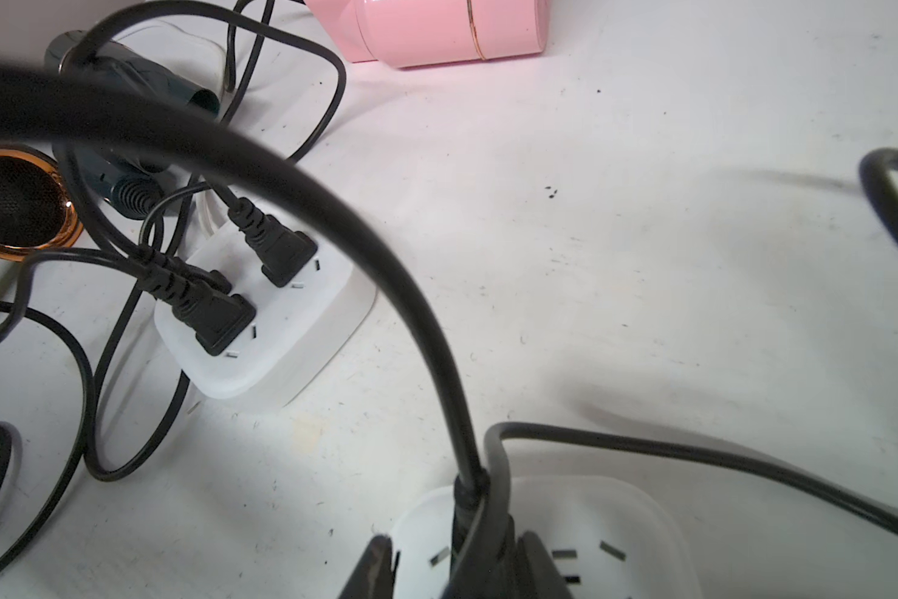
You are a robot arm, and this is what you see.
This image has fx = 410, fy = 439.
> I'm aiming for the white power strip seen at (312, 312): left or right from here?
Left.
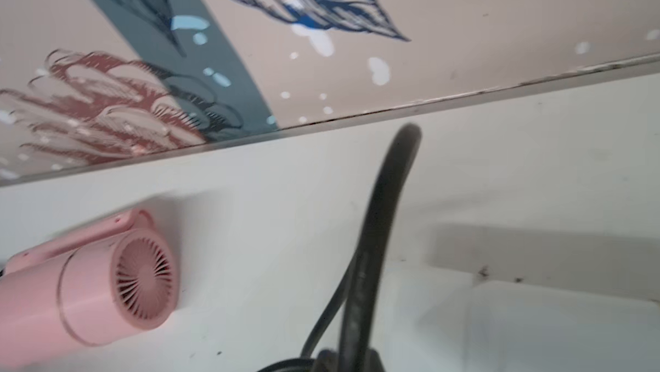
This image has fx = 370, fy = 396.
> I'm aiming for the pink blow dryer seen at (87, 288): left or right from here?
Left.
